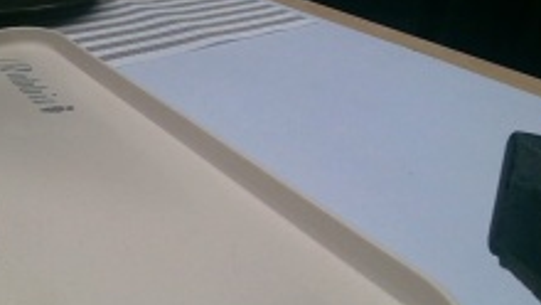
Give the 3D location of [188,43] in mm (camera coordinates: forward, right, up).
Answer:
(448, -71, 94)

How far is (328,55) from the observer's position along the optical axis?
0.457 meters

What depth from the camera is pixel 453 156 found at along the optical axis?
0.332m

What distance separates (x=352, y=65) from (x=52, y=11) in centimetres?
27.9

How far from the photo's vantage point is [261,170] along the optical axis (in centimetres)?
26.2

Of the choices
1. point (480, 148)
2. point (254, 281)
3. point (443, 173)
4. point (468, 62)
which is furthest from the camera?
point (468, 62)

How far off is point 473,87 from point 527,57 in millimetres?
1131

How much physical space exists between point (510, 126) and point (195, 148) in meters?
0.216

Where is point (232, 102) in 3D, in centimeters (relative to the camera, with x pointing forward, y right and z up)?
(36.0, -2.6, 3.4)

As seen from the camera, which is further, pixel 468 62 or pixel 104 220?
pixel 468 62

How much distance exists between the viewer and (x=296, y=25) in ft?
1.703

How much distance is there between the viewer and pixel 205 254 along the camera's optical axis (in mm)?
225

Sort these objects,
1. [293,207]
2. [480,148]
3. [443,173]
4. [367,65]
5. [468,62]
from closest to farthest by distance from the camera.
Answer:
[293,207] < [443,173] < [480,148] < [367,65] < [468,62]

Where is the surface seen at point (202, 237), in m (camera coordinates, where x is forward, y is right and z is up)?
(0.234, -0.030, -0.037)

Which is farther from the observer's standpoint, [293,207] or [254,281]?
[293,207]

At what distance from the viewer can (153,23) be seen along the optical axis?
1.576ft

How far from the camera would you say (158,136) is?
0.301m

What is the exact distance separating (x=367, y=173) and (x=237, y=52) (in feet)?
0.607

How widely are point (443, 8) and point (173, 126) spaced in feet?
4.100

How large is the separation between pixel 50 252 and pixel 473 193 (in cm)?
21.5

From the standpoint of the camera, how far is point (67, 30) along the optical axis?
1.452ft

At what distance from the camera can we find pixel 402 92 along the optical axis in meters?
0.408

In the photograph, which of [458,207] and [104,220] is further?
[458,207]
